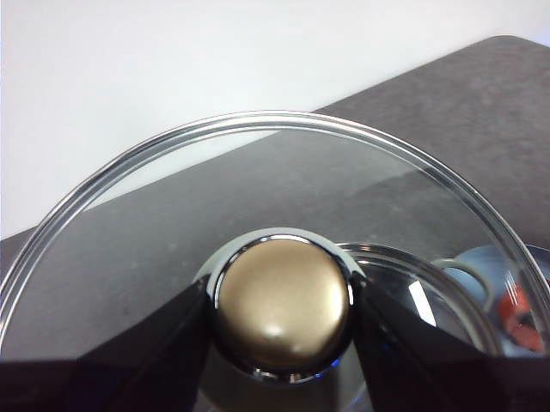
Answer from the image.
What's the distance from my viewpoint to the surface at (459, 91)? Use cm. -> It's roughly 87 cm from the lens.
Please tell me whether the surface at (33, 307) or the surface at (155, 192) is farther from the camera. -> The surface at (155, 192) is deeper.
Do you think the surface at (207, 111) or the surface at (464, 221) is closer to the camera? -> The surface at (464, 221), I think.
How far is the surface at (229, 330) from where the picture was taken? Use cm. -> I'd say 10 cm.
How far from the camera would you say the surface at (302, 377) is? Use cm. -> It's about 10 cm away.
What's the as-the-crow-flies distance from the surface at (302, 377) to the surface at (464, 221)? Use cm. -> Estimated: 56 cm.
